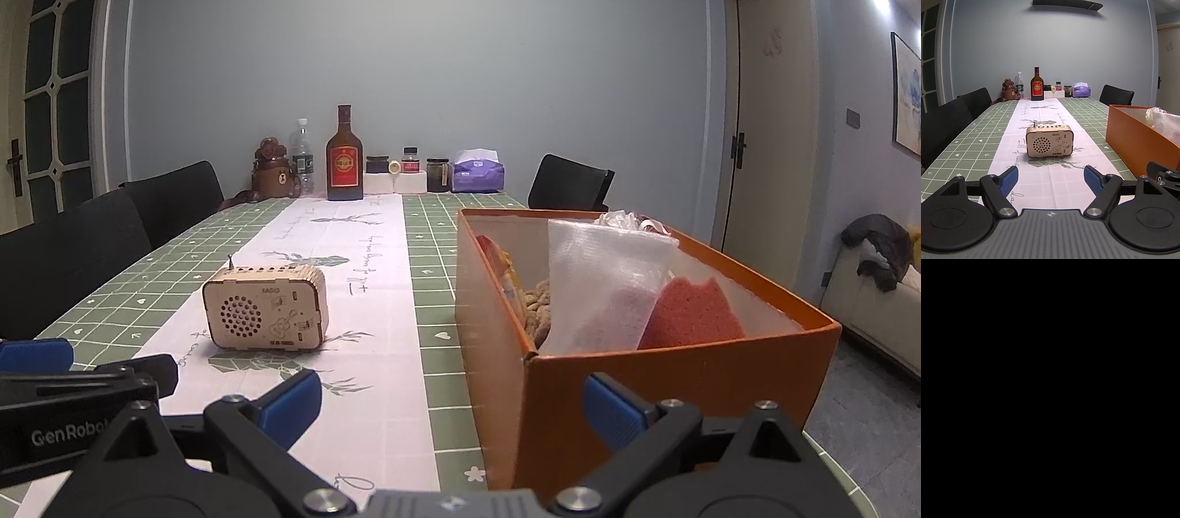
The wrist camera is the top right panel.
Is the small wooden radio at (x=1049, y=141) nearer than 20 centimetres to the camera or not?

no

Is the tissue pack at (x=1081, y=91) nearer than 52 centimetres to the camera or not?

no

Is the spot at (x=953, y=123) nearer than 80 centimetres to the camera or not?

yes

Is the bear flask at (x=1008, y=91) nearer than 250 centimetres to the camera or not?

yes

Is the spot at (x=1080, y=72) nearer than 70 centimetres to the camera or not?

no

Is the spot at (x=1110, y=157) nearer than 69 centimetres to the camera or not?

yes

